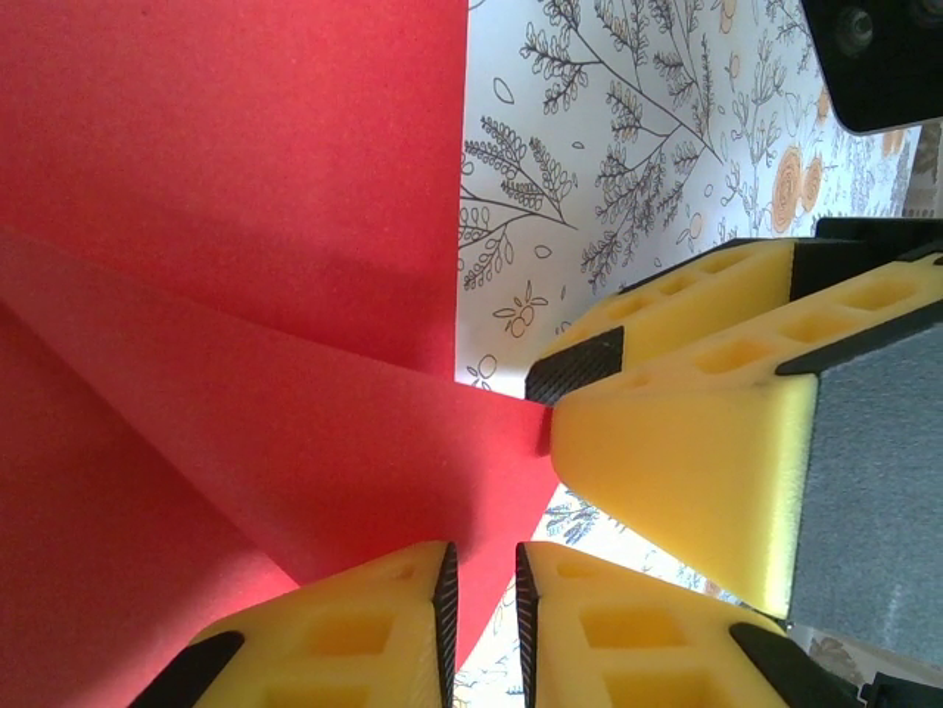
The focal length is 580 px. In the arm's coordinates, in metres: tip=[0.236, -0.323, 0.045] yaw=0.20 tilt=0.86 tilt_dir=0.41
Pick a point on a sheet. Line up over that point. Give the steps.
Sheet: at (236, 192)
Going straight down, the gripper lands at: (417, 527)
Gap right in the picture ≈ -0.019 m
Gap up in the picture ≈ 0.060 m
Picture right, in the arm's axes = (cos(yaw), sin(yaw)) = (cos(0.20), sin(0.20)) = (0.980, 0.199)
Picture up, in the arm's axes = (-sin(yaw), cos(yaw)) = (-0.199, 0.980)
Move = gap right · picture right + gap up · picture up = -0.019 · (0.980, 0.199) + 0.060 · (-0.199, 0.980) = (-0.031, 0.055) m
New position = tip + move = (0.236, -0.323) + (-0.031, 0.055) = (0.205, -0.268) m
Distance to move = √((-0.031)² + 0.055²) = 0.063 m
Lined up to begin with (within 0.02 m)? 0.063 ≥ 0.02, so no
